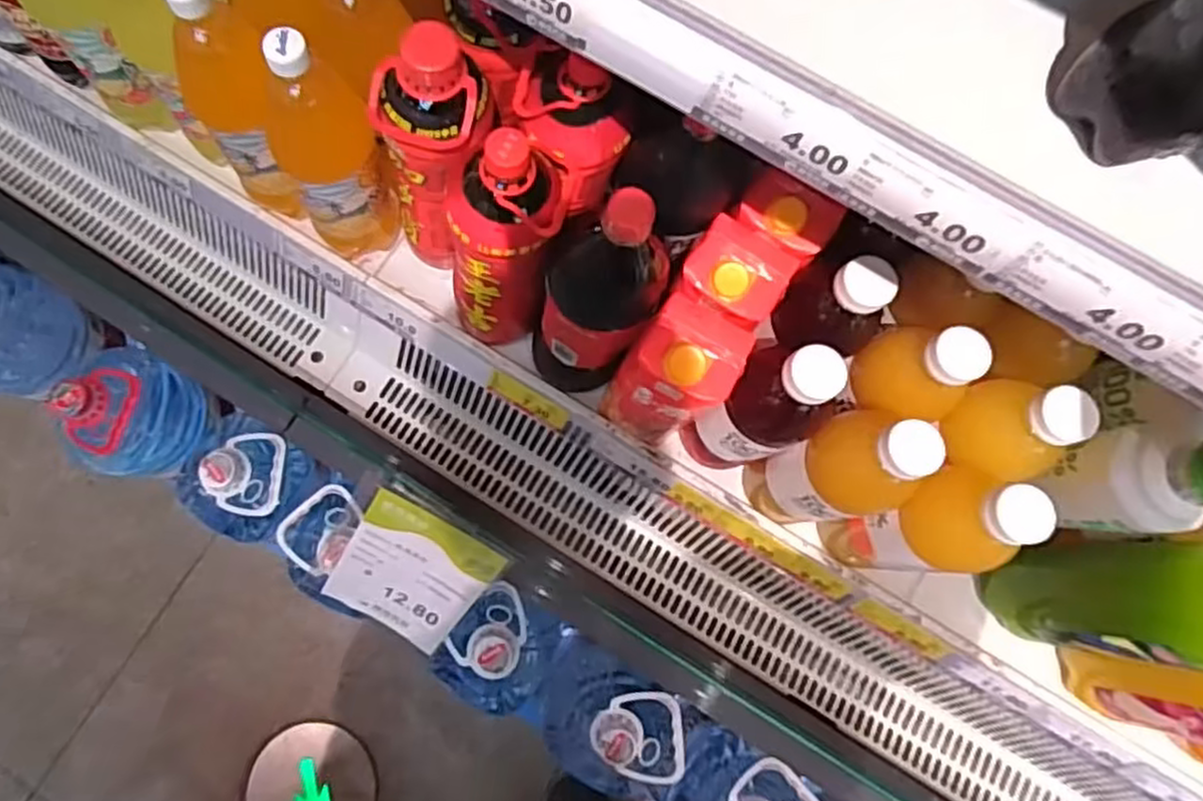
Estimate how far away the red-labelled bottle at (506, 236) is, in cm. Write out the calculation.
Edge pixels: (526, 134), (466, 332)
Physical span ≈ 17.3 cm
Span in the image = sqrt((526 - 466)^2 + (332 - 134)^2) = 207 px
Focal length ≈ 740 px
Depth = focal length * physical span / span in the image = 740 * 17.3 / 207 = 61.8 cm
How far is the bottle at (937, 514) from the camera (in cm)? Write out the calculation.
Edge pixels: (859, 569), (1038, 486)
Physical span ≈ 16.1 cm
Span in the image = sqrt((1038 - 859)^2 + (569 - 486)^2) = 197 px
Depth = focal length * physical span / span in the image = 740 * 16.1 / 197 = 60.5 cm
